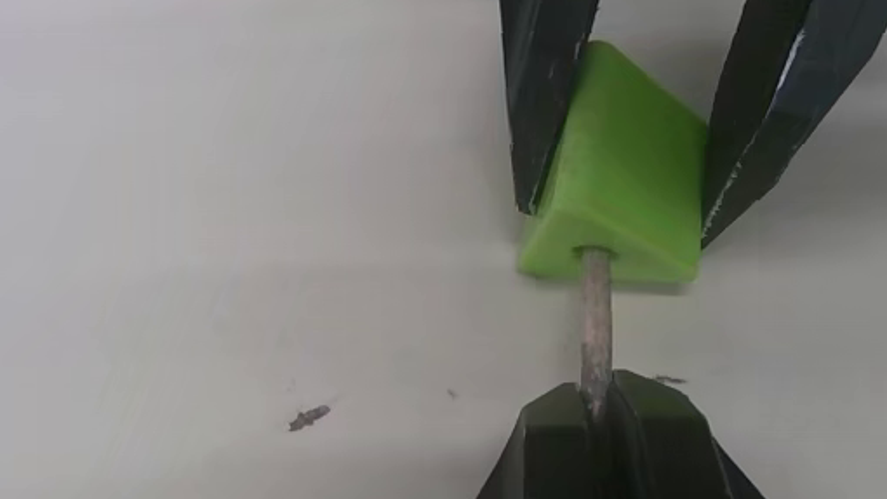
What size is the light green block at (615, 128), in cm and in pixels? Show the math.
True size ~ 3.2 cm
Opposite edges: (609, 249), (619, 53)
Size in pixels = sqrt((619 - 609)**2 + (249 - 53)**2) = 196 px
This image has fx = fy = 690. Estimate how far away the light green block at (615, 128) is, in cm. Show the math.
Depth = focal length * true size / size in pixels = 690 * 3.2 / 196 = 11.3 cm
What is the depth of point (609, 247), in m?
0.11
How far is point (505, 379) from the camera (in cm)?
11.7
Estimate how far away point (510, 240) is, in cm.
12.8
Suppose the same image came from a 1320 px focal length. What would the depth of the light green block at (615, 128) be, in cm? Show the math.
Depth = focal length * true size / size in pixels = 1320 * 3.2 / 196 = 21.6 cm
